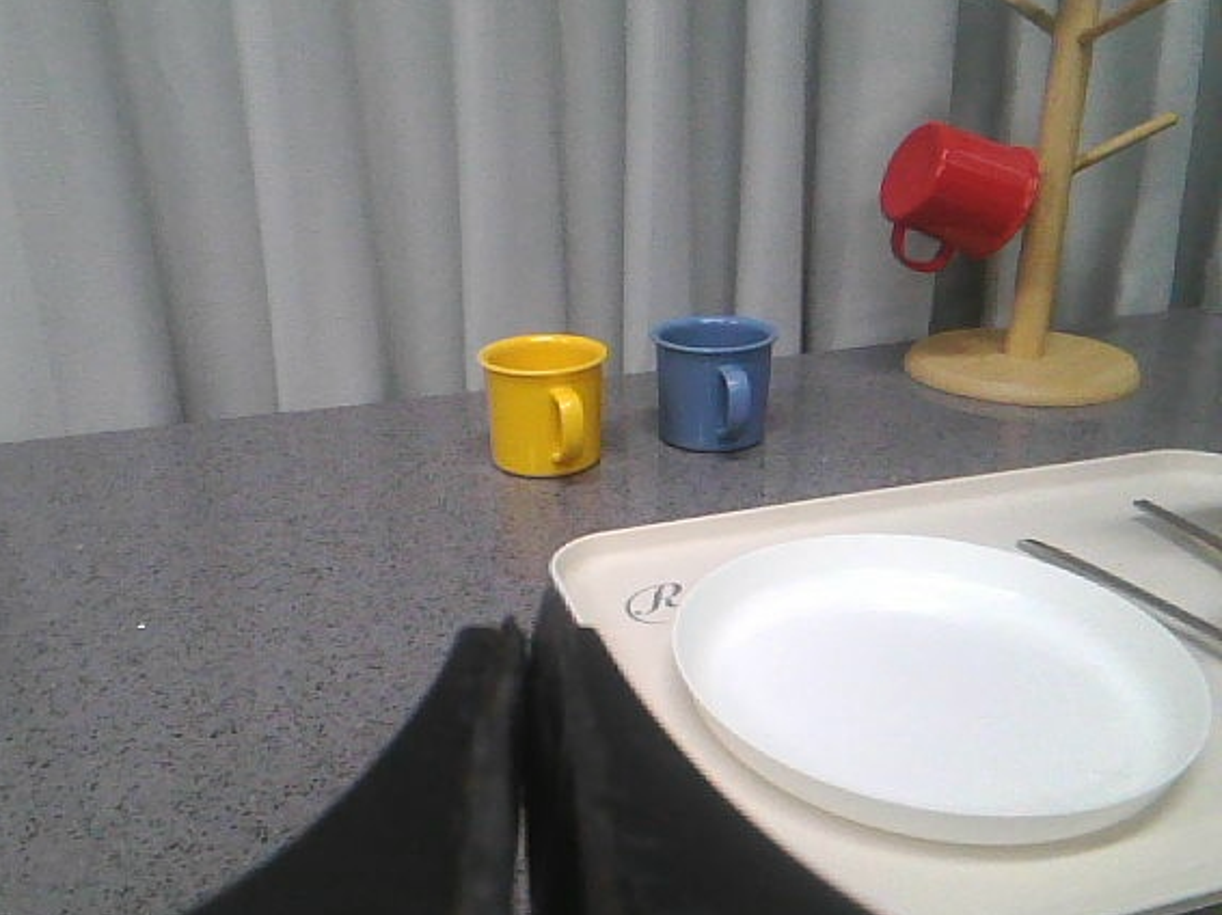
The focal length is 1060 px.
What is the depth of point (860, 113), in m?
0.81
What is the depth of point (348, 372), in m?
0.78
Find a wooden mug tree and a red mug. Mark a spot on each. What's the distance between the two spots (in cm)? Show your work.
Wooden mug tree: at (1024, 363), depth ≈ 75.8 cm
Red mug: at (957, 190), depth ≈ 68.1 cm
Gap across the image ≈ 13.0 cm
Depth gap = 75.8 - 68.1 = 7.7 cm
Straight-line distance = √(gap across the image² + depth gap²) = √(13.0² + 7.7²) = 15.1 cm
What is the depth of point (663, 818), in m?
0.08
